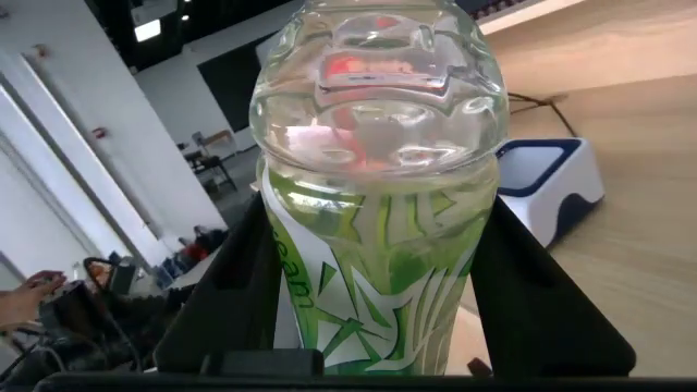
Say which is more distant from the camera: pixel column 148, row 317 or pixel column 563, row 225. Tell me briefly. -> pixel column 148, row 317
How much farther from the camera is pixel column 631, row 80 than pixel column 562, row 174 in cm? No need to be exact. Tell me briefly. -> 24 cm, approximately.
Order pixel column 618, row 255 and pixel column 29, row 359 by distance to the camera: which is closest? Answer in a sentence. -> I'd say pixel column 618, row 255.
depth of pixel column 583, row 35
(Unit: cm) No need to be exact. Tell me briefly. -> Roughly 58 cm.
